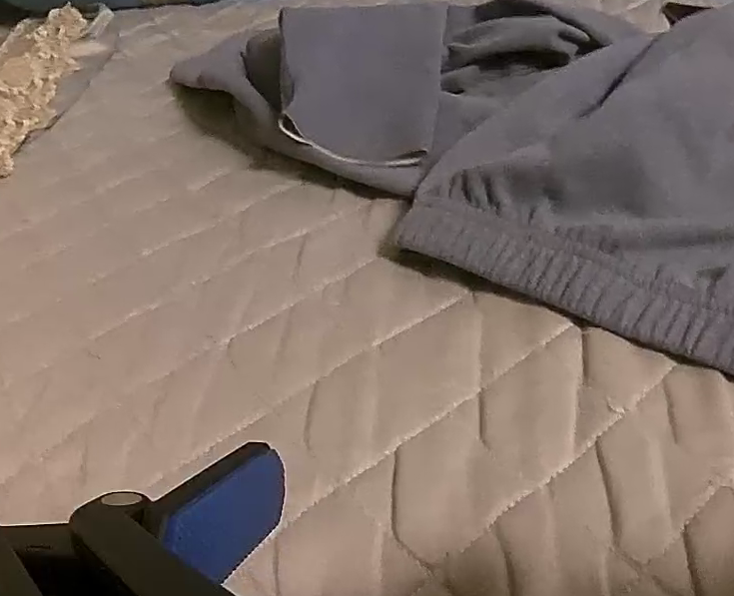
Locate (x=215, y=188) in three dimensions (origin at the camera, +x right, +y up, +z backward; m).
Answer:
(-0.085, 0.060, -0.402)

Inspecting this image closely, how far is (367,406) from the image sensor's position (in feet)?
0.875

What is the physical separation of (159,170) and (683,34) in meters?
0.309

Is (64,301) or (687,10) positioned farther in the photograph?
(687,10)

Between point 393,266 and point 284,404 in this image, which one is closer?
point 284,404

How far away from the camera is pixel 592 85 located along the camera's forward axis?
1.145 feet

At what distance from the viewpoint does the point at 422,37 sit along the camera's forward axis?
43.6 cm

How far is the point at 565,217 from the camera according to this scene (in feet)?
0.981

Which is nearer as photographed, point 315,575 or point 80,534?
point 80,534

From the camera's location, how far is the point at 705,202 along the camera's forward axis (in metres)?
0.289

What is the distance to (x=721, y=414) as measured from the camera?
235mm

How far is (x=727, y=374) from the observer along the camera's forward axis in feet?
0.808

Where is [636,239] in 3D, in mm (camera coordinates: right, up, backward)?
(108, 24, -283)

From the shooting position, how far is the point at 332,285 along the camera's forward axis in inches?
12.62

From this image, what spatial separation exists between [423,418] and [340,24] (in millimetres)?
260

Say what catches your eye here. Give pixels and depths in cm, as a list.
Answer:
- grey-blue sweatshirt (681, 170): 29.4 cm
- grey quilted bed (172, 329): 31.4 cm

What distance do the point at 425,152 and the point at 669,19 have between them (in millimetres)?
277

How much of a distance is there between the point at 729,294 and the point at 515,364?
8.8 centimetres
